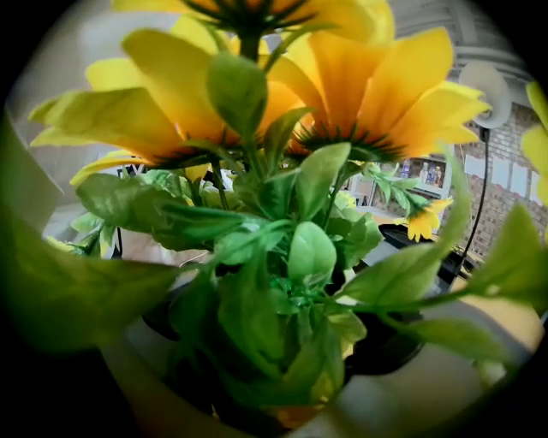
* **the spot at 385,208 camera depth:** 152.4 centimeters
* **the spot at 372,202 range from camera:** 170.0 centimeters
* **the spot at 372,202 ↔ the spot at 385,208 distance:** 23.0 centimeters
